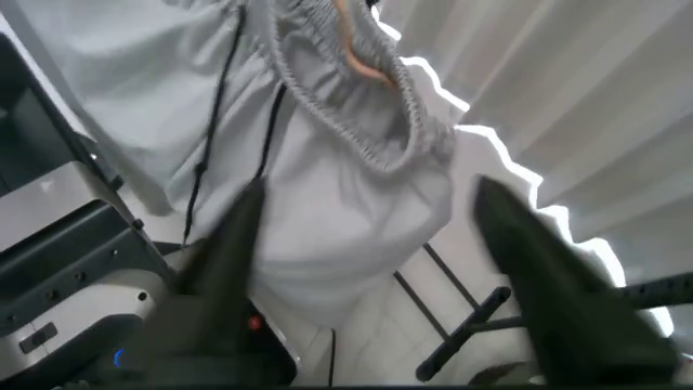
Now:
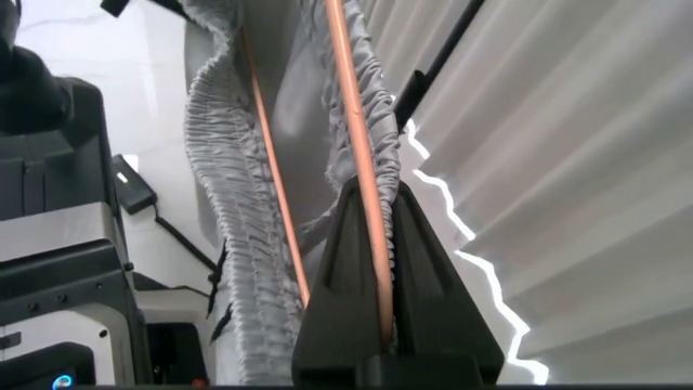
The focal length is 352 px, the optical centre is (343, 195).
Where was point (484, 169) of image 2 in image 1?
[464, 30]
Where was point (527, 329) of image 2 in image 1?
[541, 179]
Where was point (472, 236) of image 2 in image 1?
[467, 106]
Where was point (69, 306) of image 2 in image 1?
[91, 281]
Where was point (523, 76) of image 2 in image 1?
out of view
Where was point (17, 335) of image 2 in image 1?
[50, 326]
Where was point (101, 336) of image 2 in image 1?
[141, 299]
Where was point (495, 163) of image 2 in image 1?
[474, 18]
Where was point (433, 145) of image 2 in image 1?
[402, 22]
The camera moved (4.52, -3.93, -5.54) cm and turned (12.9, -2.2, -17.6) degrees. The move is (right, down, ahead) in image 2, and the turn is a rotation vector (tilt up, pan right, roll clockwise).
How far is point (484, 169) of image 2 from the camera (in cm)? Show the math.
In image 1: (464, 30)
Lens distortion: small
Without the rotation = (464, 30) rotated by (-12.9, 2.2, 17.6) degrees = (502, 159)
Disparity in x = 502 - 484 = 18 px
Pixels from centre = 502 - 343 = 159 px
Depth = (focal length * move right - pixels from centre * move ahead) / disparity = (352 * 4.52 - 159 * (-5.54)) / 18 = (1591.04 - (-880.86)) / 18 = 2471.9 / 18 = 137.3 cm
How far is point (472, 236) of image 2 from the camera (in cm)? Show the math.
In image 1: (467, 106)
Lens distortion: small
Without the rotation = (467, 106) rotated by (-12.9, 2.2, 17.6) degrees = (489, 228)
Disparity in x = 489 - 472 = 17 px
Pixels from centre = 489 - 343 = 146 px
Depth = (focal length * move right - pixels from centre * move ahead) / disparity = (352 * 4.52 - 146 * (-5.54)) / 17 = (1591.04 - (-808.84)) / 17 = 2399.88 / 17 = 141.2 cm
